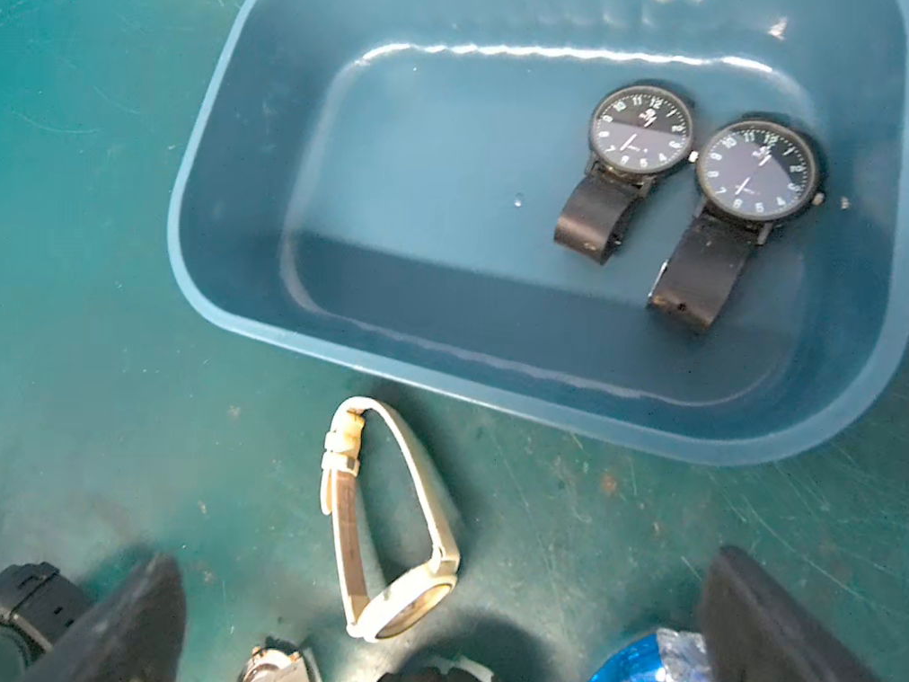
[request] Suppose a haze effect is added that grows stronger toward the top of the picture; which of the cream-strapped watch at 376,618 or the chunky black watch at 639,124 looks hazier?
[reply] the chunky black watch
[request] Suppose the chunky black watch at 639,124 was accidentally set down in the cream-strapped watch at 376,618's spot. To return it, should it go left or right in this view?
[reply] right
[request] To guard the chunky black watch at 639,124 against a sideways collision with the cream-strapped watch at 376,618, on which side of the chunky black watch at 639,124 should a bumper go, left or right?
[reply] left
